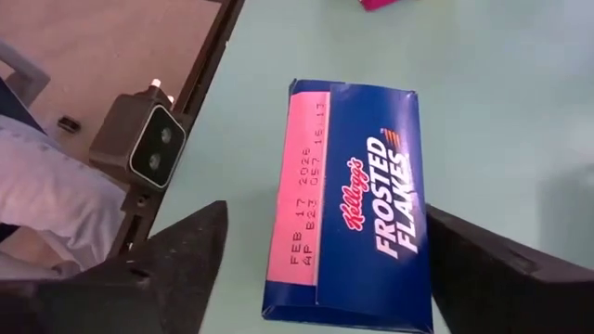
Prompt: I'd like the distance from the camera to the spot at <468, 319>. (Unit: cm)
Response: approximately 7 cm

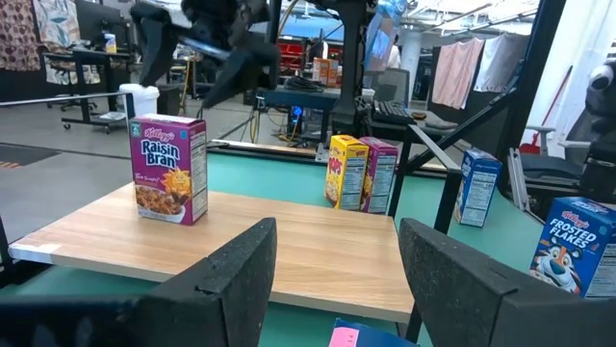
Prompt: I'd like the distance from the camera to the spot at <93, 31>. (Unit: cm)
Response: approximately 313 cm

